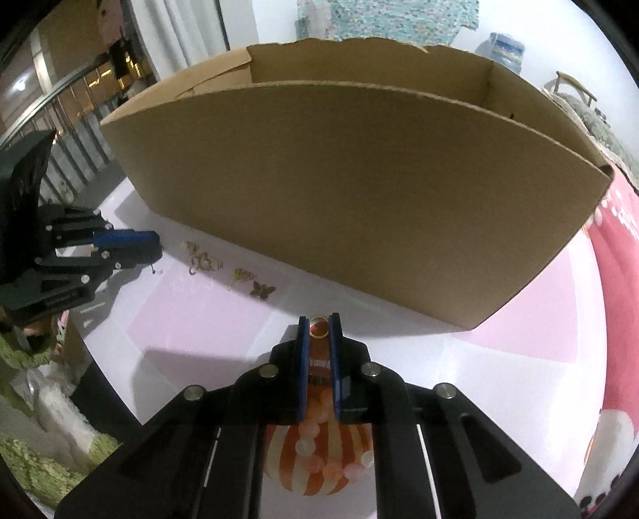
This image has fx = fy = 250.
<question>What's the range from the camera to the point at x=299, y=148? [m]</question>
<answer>0.071 meters</answer>
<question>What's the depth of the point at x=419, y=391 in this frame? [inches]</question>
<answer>2.7 inches</answer>
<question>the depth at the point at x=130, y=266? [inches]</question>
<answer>5.9 inches</answer>
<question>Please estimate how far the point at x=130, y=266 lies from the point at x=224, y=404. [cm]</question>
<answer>14.8 centimeters</answer>
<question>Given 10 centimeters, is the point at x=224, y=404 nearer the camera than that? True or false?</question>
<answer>true</answer>
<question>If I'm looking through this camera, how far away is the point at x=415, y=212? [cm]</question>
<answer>7.2 centimeters</answer>
